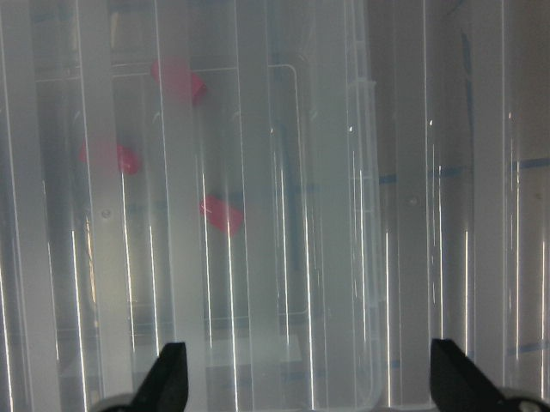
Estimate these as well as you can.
Quick sanity check: the point at (164,243) more than 0.16 meters out from the camera? True or false? Answer: true
what depth is the point at (312,140) at
Report lengths in m. Digits only. Answer: 0.311
Please report the distance between the lens and the point at (189,87). Report lengths in m. Digits only. Answer: 0.304
Straight-line distance, the point at (189,87) to the point at (164,243)? Report lengths in m. Digits only. Answer: 0.123
How far is the point at (10,309) from where the picture was taken? Report lengths in m. Digits only. Answer: 0.312
At what distance from the camera does the point at (510,217) appear? Report lengths in m. Digits only. Answer: 0.320
The point at (349,299): less than 0.17 meters from camera? True or false? Answer: false
The point at (70,288): more than 0.4 meters from the lens or not? True or false? Answer: false
